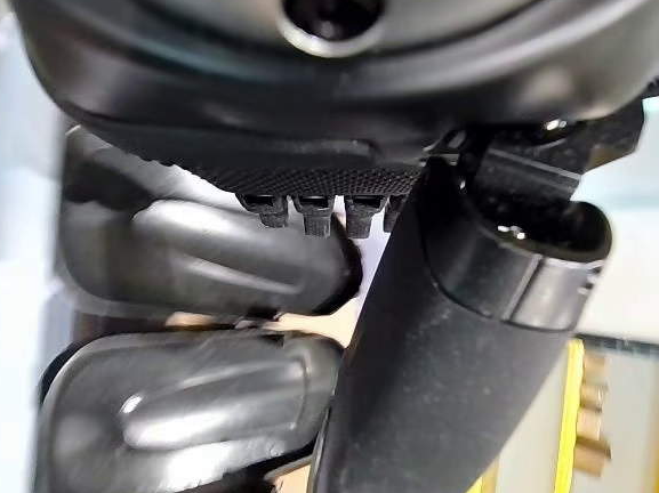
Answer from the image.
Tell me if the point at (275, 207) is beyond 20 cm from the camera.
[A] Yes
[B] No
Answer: B
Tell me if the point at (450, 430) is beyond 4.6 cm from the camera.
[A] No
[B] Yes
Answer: B
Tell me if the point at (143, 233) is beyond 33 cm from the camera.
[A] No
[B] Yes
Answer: A
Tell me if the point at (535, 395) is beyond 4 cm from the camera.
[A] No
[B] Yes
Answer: B
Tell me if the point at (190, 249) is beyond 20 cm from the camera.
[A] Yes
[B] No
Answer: A
